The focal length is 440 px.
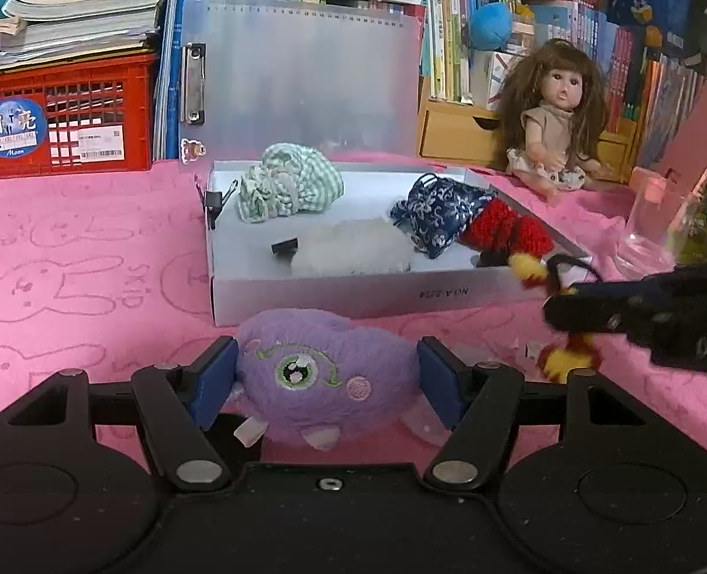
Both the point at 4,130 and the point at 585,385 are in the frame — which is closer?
the point at 585,385

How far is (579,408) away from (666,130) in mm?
941

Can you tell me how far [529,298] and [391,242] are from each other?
121mm

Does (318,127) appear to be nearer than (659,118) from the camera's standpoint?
Yes

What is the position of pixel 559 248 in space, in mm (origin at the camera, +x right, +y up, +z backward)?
(186, 31, -362)

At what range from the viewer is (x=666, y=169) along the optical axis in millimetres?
449

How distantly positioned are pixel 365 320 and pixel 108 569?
0.801ft

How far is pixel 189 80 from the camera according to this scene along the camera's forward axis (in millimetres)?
436

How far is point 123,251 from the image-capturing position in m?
0.308

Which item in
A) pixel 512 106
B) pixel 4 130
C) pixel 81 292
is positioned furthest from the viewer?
pixel 512 106

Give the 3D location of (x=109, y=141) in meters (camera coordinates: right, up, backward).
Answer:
(-0.293, 0.170, -0.443)

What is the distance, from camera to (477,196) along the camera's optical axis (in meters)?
0.352

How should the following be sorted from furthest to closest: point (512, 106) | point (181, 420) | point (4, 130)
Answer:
1. point (512, 106)
2. point (4, 130)
3. point (181, 420)

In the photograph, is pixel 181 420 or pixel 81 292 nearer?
pixel 181 420

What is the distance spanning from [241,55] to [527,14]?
19.58 inches

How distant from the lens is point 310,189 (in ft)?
1.264

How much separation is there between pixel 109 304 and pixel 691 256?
0.611 meters

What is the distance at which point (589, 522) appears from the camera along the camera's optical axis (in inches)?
1.90

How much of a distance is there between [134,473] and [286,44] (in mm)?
531

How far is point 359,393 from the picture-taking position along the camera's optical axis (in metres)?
0.135

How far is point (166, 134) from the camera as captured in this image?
48.9 cm

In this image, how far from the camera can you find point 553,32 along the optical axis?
588mm

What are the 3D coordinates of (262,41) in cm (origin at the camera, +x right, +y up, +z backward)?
(-10.9, 29.5, -45.9)
